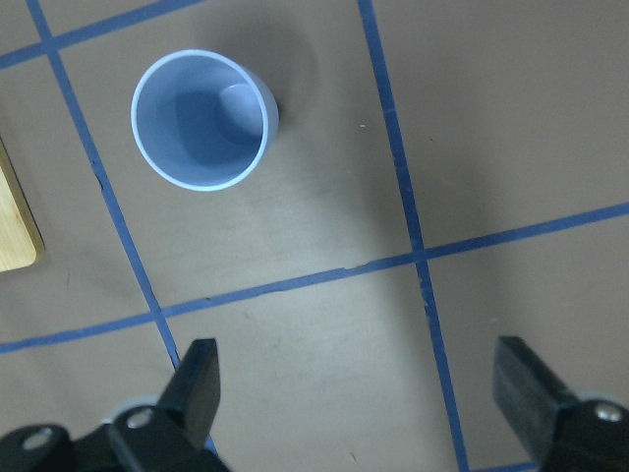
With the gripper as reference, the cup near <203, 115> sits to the left.
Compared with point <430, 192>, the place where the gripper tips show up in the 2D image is lower.
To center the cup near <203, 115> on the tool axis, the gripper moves 4.2 inches to the left and 3.4 inches up.
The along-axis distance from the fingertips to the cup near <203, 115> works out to 8.3 inches.
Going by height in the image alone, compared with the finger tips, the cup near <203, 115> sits higher.
